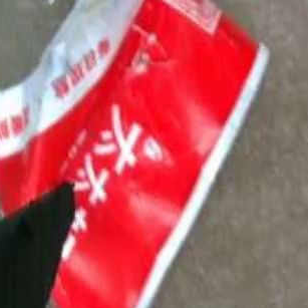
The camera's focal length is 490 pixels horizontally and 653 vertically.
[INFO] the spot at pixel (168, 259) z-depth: 241 millimeters
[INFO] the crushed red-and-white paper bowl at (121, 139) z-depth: 255 millimeters
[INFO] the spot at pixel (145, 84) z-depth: 263 millimeters
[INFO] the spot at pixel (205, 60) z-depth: 268 millimeters
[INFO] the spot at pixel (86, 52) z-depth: 222 millimeters
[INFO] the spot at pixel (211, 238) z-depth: 264 millimeters
